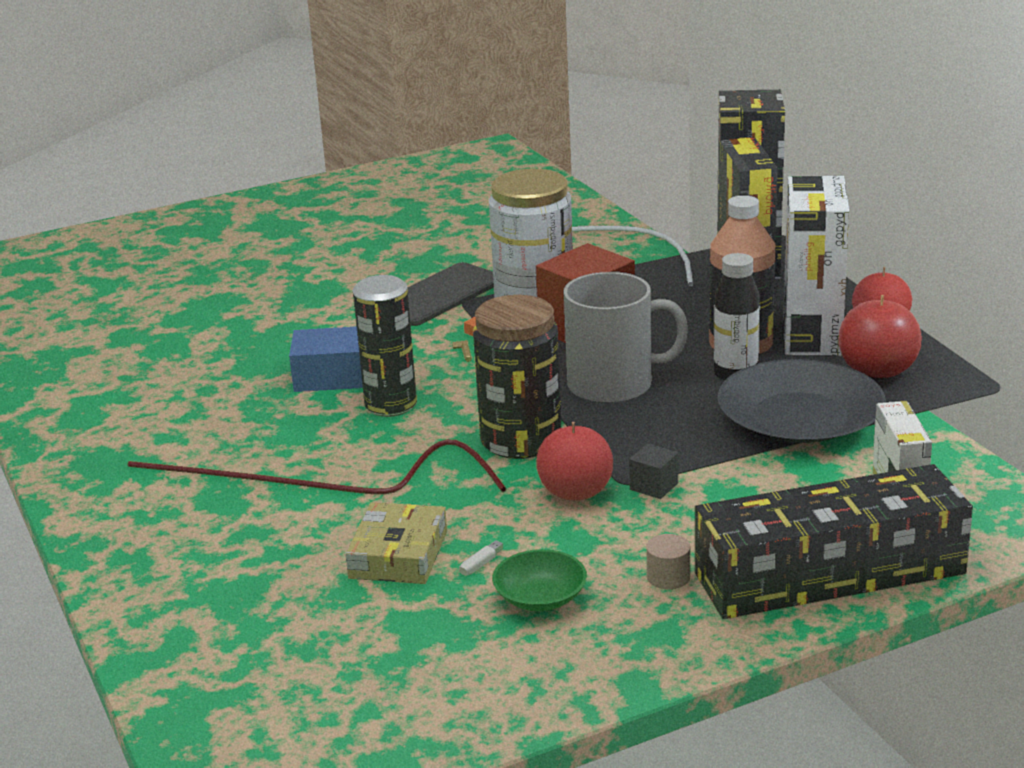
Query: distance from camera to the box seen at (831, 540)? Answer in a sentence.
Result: Seen from the camera, the box seen at (831, 540) lies at a depth of 1.33 metres.
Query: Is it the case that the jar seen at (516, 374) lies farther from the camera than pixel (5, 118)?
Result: no
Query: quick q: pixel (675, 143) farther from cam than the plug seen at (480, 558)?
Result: yes
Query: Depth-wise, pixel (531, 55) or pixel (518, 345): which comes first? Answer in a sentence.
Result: Comparing pixel (531, 55) and pixel (518, 345), the smaller distance from the camera belongs to pixel (518, 345).
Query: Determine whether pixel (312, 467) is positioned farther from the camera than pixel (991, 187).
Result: no
